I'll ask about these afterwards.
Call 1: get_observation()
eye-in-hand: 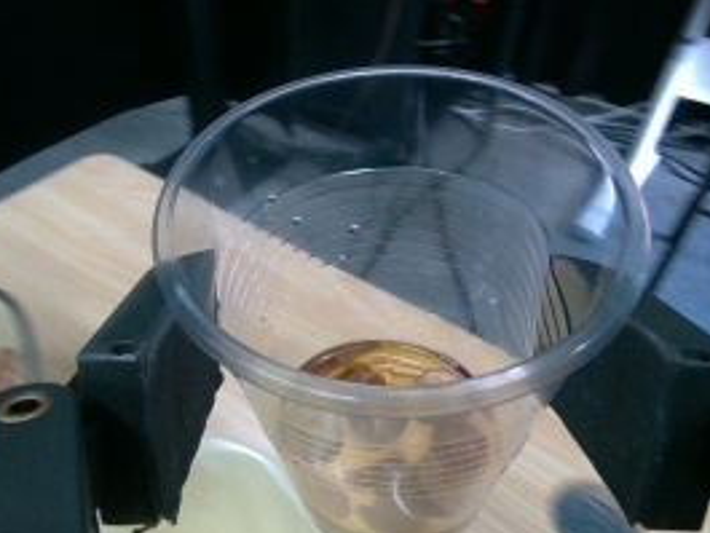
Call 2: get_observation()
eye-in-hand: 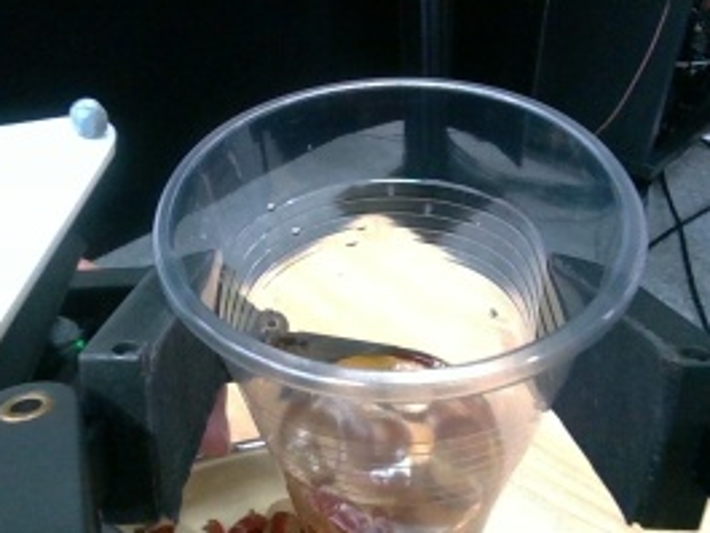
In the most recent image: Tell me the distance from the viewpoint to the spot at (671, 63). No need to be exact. 4 ft.
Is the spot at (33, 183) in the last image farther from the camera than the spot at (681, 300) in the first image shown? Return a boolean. False
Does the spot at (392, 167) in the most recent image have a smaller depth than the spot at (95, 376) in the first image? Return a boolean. False
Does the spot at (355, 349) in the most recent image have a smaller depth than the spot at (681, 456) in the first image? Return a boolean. False
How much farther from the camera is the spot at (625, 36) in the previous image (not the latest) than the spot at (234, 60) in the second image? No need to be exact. 2 ft.
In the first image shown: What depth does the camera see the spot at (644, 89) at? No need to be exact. 6 ft.
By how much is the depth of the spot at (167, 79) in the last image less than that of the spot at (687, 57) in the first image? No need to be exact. 1 ft.
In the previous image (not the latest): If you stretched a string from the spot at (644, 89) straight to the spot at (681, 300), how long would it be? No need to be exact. 3 ft.
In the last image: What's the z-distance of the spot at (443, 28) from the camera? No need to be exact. 4 ft.
